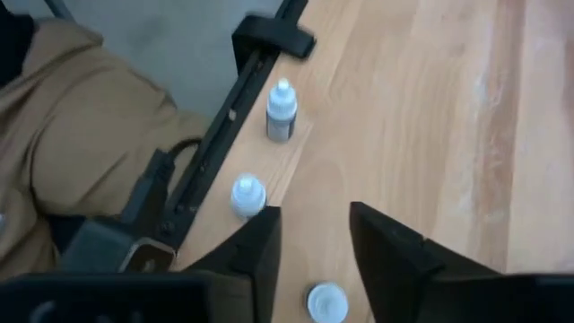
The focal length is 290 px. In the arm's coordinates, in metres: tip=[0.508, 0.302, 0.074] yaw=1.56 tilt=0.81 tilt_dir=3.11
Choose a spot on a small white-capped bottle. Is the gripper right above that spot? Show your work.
Small white-capped bottle: at (282, 101)
Where the gripper would land: (303, 244)
Offset right in the picture ~ -0.014 m
Offset up in the picture ~ 0.069 m
Picture right, in the arm's axes = (cos(yaw), sin(yaw)) = (cos(1.56), sin(1.56)) = (0.011, 1.000)
Picture up, in the arm's axes = (-sin(yaw), cos(yaw)) = (-1.000, 0.011)
Move = offset right * picture right + offset up * picture up = -0.014 * (0.011, 1.000) + 0.069 * (-1.000, 0.011) = (-0.069, -0.013) m
New position = tip + move = (0.508, 0.302) + (-0.069, -0.013) = (0.439, 0.289) m
Length of the move = sqrt((-0.069)**2 + (-0.013)**2) = 0.070 m
Lined up (within 0.02 m)? 0.070 >= 0.02, so no
